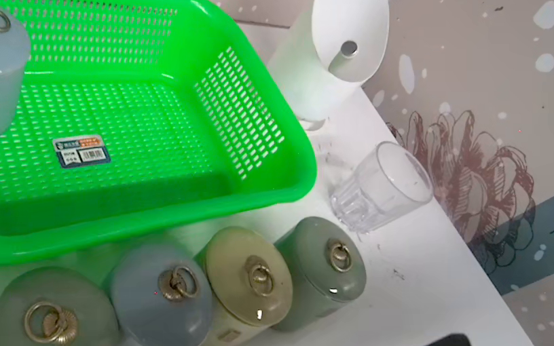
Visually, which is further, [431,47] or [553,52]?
[431,47]

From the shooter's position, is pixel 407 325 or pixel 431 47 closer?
pixel 407 325

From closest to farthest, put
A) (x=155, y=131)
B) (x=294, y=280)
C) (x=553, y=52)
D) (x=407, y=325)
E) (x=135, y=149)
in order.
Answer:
(x=294, y=280) → (x=135, y=149) → (x=155, y=131) → (x=407, y=325) → (x=553, y=52)

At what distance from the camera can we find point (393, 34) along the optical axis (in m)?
0.931

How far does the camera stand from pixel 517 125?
807 mm

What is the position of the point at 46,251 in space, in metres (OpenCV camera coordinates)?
(-0.144, 0.046, 0.261)

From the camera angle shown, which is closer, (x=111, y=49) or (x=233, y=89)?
(x=111, y=49)

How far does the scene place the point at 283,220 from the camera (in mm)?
565

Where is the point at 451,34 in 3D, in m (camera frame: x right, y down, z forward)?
(0.270, -0.213, 0.862)

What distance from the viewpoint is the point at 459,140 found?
862mm

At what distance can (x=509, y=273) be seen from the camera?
2.715 feet

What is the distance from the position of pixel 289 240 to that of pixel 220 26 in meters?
0.256

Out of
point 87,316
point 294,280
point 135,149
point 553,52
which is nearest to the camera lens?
point 87,316

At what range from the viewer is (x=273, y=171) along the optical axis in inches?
20.01

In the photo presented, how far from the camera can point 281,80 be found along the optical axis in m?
0.634

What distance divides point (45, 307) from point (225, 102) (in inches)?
13.58

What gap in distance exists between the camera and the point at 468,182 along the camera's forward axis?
2.818 feet

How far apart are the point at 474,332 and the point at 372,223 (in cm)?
19.1

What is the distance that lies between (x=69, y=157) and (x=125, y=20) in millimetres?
161

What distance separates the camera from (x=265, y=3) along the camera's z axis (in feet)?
2.774

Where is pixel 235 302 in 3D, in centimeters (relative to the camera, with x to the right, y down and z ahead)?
(-3.3, 9.1, 34.4)

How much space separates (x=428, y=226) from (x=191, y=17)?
1.470 ft

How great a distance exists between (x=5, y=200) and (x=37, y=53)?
0.162 meters
